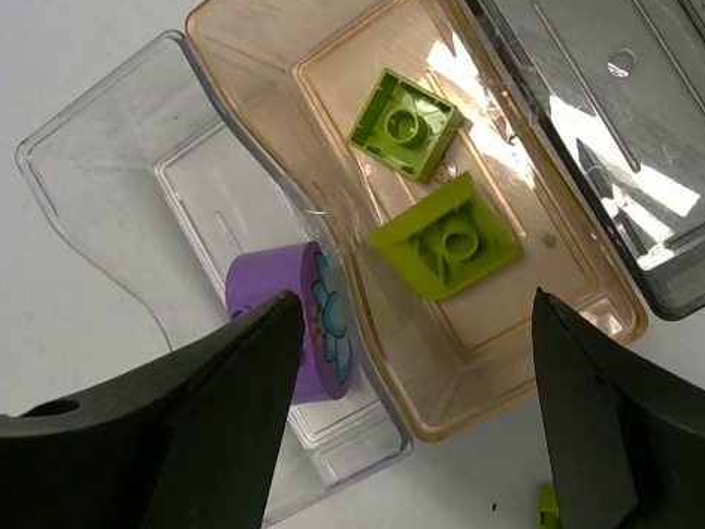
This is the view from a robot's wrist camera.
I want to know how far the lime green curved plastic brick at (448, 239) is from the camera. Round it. 22 cm.
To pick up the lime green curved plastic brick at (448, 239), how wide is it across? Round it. 4 cm.
